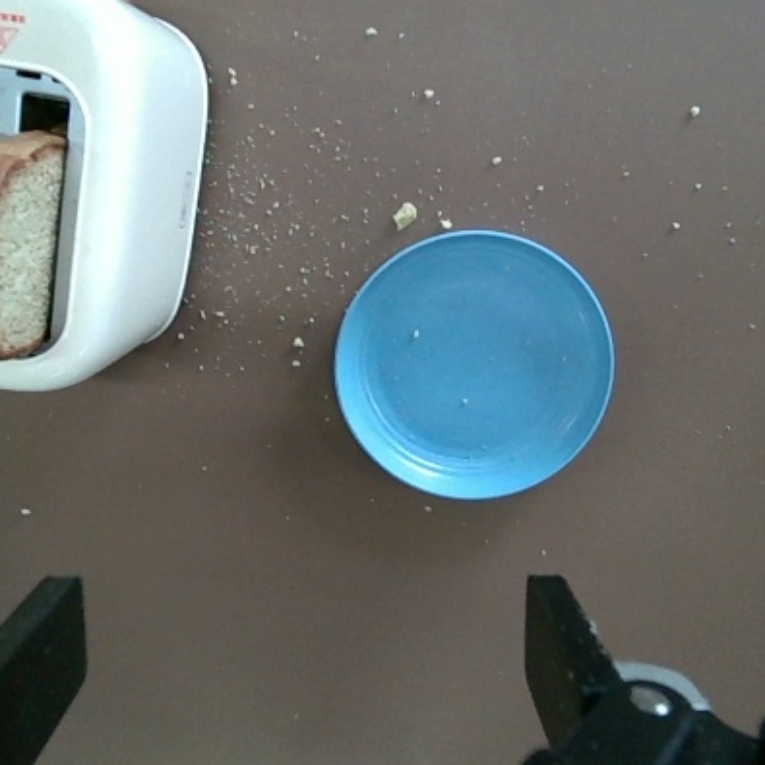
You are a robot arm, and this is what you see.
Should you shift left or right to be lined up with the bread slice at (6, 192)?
Left.

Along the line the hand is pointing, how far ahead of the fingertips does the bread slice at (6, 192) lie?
17.4 centimetres.

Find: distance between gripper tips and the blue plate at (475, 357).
40.0 centimetres.

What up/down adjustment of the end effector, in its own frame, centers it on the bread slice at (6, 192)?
9.8 centimetres up.

